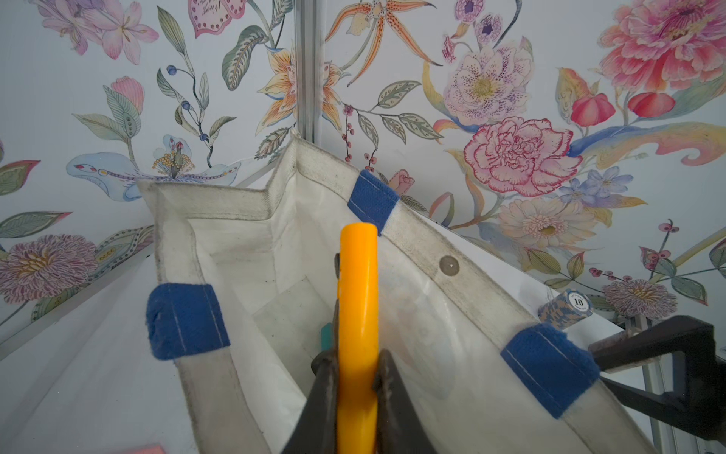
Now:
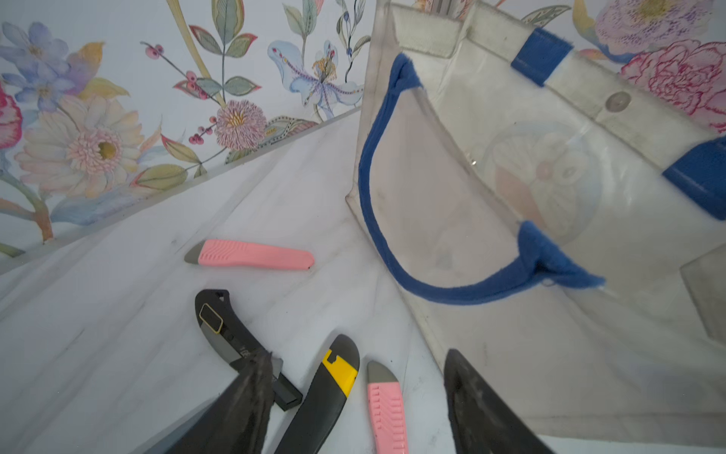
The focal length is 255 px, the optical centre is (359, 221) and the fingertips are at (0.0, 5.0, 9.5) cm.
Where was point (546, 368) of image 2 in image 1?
out of view
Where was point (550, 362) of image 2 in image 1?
out of view
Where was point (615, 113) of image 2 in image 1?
[449, 277]
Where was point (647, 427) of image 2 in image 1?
out of view
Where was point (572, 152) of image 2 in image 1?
[421, 312]
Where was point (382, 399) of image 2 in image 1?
out of view
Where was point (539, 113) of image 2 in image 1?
[384, 263]
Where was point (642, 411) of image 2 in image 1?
out of view
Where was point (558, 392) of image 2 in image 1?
out of view
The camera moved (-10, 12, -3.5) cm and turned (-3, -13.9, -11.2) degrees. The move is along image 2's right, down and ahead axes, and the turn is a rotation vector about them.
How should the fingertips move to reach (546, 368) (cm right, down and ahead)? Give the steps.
In image 1: out of view, so can't triangulate
Estimated depth ≈ 17.4 cm
Right of the camera ≈ 12.8 cm
Down from the camera ≈ 9.4 cm
From the fingertips = (right, down, depth) − fingertips = (12.8, 9.4, 17.4) − (0.0, 5.0, 9.5) = (12.8, 4.4, 7.9) cm
Would the fingertips close on that exact spot? no
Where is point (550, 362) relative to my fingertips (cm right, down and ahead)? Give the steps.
In image 1: out of view, so can't triangulate
Estimated depth ≈ 17.0 cm
Right of the camera ≈ 12.8 cm
Down from the camera ≈ 8.8 cm
From the fingertips = (right, down, depth) − fingertips = (12.8, 8.8, 17.0) − (0.0, 5.0, 9.5) = (12.8, 3.8, 7.5) cm
Would the fingertips close on that exact spot? no
